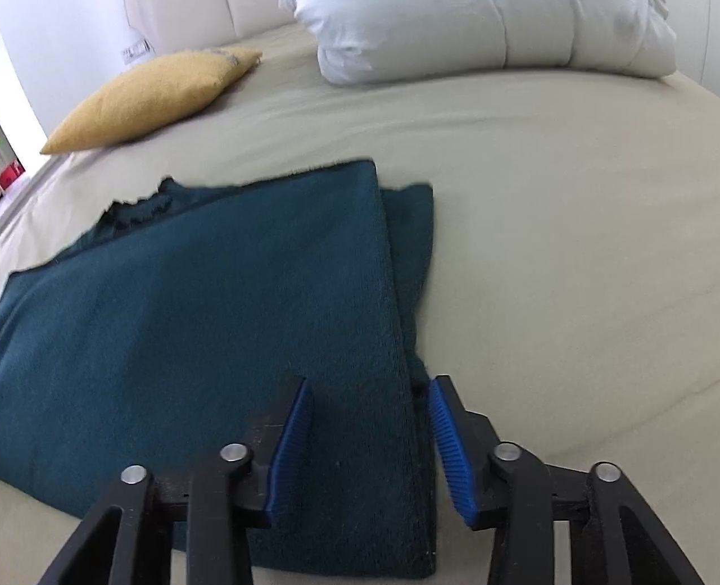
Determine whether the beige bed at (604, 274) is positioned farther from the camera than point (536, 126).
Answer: Nope.
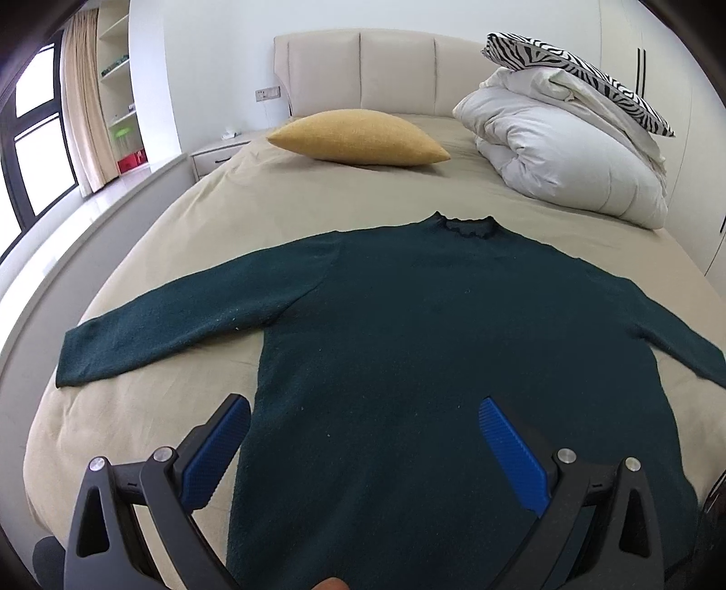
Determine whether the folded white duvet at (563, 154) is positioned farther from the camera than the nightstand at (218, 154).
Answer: Nope.
